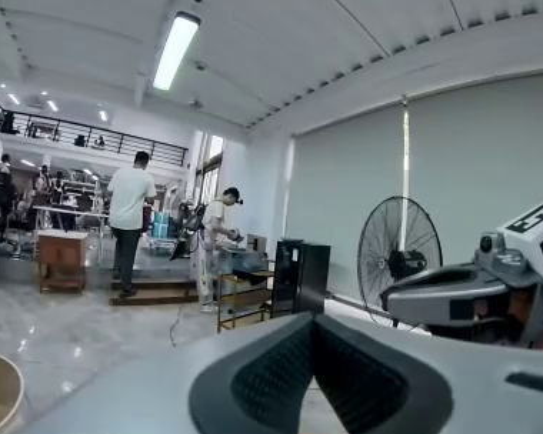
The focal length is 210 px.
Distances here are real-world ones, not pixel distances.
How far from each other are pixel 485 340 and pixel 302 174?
2906 mm

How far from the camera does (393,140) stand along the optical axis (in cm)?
181.4

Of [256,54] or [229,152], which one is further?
[229,152]

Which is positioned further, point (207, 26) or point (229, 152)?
point (229, 152)

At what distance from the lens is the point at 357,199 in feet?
7.00

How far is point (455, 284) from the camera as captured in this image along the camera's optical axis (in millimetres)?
146

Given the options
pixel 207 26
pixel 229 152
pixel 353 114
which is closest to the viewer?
pixel 207 26

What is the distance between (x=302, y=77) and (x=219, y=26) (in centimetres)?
108.5

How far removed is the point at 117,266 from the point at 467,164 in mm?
4114

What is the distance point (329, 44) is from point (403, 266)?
2027 millimetres

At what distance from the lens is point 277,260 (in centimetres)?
213.2

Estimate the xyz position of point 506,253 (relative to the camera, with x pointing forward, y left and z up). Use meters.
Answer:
(0.127, -0.213, -0.038)

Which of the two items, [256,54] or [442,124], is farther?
[256,54]

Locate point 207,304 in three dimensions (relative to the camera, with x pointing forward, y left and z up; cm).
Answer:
(270.2, 83.8, -112.7)

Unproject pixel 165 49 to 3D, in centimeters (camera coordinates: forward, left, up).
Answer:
(148.8, 96.3, 138.8)

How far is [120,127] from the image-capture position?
197.15 inches

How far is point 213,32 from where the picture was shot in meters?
1.65

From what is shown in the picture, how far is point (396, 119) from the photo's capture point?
5.849 feet

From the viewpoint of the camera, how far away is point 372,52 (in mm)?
1585

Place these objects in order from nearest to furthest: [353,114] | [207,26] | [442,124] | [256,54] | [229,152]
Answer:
1. [442,124]
2. [207,26]
3. [256,54]
4. [353,114]
5. [229,152]

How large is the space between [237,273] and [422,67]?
251.5 cm

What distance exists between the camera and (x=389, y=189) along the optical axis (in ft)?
6.02

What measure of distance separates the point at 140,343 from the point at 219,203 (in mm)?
1761
